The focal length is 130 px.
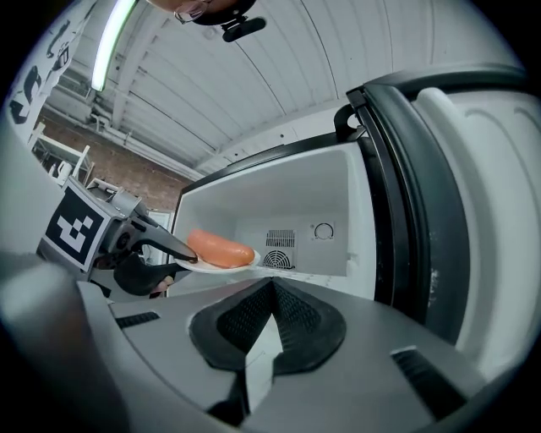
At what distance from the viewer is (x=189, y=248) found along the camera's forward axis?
6.38 inches

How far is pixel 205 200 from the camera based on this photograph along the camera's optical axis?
29.1cm

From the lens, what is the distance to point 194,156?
2.444m

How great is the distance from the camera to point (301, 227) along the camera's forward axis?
0.328 metres

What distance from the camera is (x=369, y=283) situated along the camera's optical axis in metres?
0.077

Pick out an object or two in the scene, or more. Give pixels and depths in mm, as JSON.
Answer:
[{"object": "dial", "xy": [321, 231], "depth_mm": 298}, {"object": "plate", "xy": [218, 270], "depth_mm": 149}]

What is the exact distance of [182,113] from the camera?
56.56 inches

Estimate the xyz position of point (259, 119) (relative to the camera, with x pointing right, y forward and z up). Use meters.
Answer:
(-0.187, 1.644, 1.419)

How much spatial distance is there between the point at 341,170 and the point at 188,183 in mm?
3289

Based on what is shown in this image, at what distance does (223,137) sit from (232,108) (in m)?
0.612

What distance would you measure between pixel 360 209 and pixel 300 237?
23.4cm

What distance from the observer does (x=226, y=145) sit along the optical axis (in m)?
2.089

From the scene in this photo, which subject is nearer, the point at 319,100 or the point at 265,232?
the point at 265,232

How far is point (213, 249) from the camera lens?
6.79 inches

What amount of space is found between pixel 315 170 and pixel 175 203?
308.7 centimetres

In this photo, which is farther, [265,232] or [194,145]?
[194,145]

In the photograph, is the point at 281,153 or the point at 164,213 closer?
the point at 281,153

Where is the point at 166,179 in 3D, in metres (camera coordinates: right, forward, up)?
(-2.225, 2.192, 0.737)
